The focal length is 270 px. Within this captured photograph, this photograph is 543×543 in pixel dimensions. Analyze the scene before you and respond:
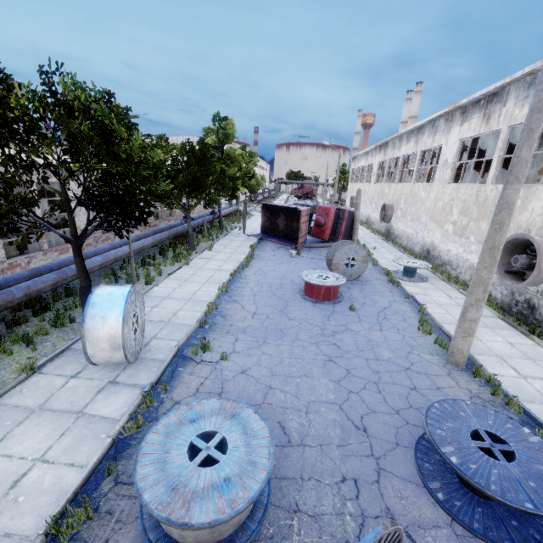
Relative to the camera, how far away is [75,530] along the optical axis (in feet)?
12.8

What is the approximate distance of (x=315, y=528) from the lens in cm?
409

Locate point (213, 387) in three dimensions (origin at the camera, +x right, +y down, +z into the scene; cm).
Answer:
(-144, 286, 671)

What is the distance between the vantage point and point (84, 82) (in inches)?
341

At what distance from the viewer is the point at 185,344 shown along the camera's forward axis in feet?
27.3

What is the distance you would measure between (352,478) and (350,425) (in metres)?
1.16

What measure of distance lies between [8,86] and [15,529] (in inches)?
356

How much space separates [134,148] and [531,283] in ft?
47.9

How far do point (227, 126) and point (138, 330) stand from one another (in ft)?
67.7

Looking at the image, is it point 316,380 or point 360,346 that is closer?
point 316,380

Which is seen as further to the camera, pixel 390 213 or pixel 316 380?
pixel 390 213

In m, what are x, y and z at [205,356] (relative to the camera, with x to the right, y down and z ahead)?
(-1.88, 2.43, 7.75)

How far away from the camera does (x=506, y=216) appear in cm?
671

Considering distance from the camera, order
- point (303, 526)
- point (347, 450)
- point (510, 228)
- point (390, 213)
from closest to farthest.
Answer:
point (303, 526)
point (347, 450)
point (510, 228)
point (390, 213)

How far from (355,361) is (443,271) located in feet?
41.7

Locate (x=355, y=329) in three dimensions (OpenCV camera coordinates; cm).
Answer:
(302, 210, 982)

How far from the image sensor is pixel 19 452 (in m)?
4.90

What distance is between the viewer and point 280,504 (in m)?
4.36

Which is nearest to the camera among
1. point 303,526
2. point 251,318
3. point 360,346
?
point 303,526

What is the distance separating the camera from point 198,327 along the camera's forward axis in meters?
9.32

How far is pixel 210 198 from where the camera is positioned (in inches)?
682

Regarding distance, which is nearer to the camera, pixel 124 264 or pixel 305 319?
pixel 305 319

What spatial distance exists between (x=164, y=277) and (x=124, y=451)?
921 cm
